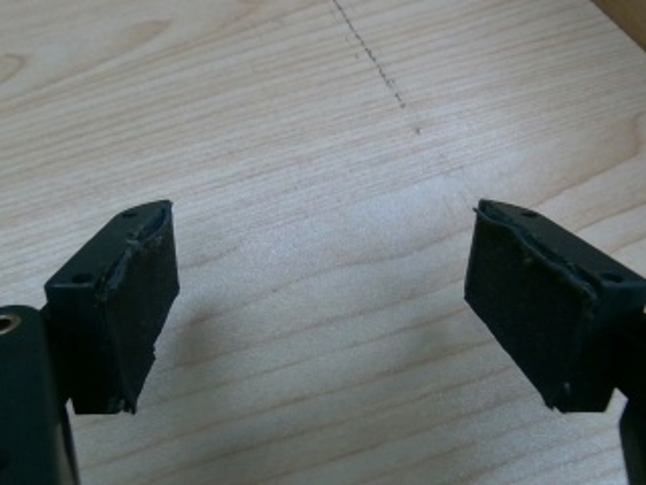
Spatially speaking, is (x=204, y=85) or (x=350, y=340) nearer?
(x=350, y=340)

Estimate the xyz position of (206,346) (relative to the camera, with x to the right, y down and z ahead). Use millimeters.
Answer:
(-27, 24, 101)

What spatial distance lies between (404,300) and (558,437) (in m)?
0.044

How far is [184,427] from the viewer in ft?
0.306

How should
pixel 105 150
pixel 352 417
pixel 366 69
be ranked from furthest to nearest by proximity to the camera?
pixel 366 69 > pixel 105 150 > pixel 352 417

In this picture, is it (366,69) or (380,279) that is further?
(366,69)

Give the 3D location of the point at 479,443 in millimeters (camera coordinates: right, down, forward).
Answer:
(34, 44, 98)

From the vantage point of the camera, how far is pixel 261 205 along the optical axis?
11.9 centimetres

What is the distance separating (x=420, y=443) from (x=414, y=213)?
0.058 m

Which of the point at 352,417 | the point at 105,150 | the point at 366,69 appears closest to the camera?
the point at 352,417

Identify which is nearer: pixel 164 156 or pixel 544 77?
pixel 164 156

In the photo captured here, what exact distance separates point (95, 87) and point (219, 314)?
8.7 centimetres

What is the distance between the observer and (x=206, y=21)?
5.93 inches

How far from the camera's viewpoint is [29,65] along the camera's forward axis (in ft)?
0.445

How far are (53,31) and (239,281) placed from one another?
4.52 inches

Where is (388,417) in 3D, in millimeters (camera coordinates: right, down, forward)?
(14, 39, 98)

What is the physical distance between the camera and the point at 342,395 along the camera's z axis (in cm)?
9.9

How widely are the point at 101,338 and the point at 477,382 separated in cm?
8.1

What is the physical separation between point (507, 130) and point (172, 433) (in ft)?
0.415

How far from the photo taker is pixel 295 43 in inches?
5.85

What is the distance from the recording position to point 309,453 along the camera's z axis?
9.3 cm

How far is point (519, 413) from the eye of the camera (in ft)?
0.332

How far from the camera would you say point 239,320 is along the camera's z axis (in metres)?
0.105
